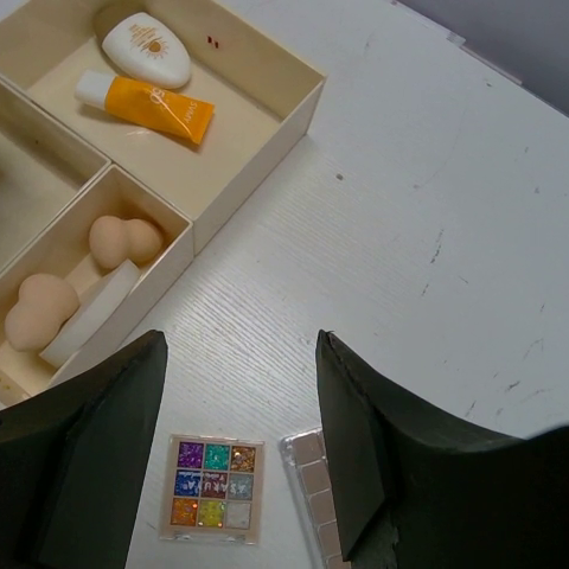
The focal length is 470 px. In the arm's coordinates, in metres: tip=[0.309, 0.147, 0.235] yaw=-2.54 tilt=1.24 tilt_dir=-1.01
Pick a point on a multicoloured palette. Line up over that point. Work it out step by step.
Multicoloured palette: pixel (213, 483)
Going straight down, the gripper lands at: (220, 410)
Offset right in the picture ~ -0.003 m
Offset up in the picture ~ -0.051 m
Picture right, in the arm's axes = (cos(yaw), sin(yaw)) = (cos(-2.54), sin(-2.54)) = (-0.824, -0.566)
Picture up, in the arm's axes = (-sin(yaw), cos(yaw)) = (0.566, -0.824)
Move = offset right * picture right + offset up * picture up = -0.003 * (-0.824, -0.566) + (-0.051) * (0.566, -0.824) = (-0.026, 0.044) m
New position = tip + move = (0.309, 0.147) + (-0.026, 0.044) = (0.283, 0.191) m
Length of the move = sqrt((-0.026)**2 + 0.044**2) = 0.051 m
Lined up already (within 0.02 m)? 0.051 >= 0.02, so no
